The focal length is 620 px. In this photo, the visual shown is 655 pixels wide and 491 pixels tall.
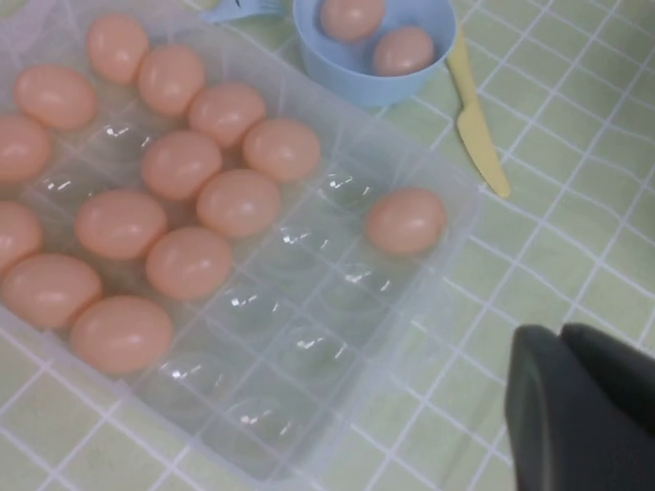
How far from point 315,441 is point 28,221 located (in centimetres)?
21.5

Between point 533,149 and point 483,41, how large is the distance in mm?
112

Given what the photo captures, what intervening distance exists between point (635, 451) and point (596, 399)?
0.55 inches

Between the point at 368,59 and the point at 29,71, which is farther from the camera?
the point at 368,59

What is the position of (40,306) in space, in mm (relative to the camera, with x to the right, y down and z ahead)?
(-154, 30, 345)

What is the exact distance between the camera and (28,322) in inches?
13.80

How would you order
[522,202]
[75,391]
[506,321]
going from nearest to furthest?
[75,391]
[506,321]
[522,202]

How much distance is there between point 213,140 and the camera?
42.0 cm

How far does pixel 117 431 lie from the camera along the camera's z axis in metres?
0.35

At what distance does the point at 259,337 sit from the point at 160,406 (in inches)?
2.78

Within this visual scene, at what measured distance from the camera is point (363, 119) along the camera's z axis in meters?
0.41

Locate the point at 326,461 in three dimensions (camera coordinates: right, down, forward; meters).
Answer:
(0.005, 0.121, 0.357)

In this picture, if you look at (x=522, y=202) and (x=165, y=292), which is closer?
(x=165, y=292)

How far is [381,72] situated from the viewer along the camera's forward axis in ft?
1.49

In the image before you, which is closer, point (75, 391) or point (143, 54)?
point (75, 391)

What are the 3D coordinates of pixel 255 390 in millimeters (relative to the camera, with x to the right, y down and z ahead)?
(-38, 83, 370)

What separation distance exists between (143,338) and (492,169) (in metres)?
0.28

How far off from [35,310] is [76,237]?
6.9cm

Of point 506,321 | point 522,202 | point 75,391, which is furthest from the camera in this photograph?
point 522,202

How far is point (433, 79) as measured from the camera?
496 millimetres

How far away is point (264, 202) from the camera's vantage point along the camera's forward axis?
0.39m

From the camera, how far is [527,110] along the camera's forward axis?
491mm

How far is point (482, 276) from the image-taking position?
42.2cm
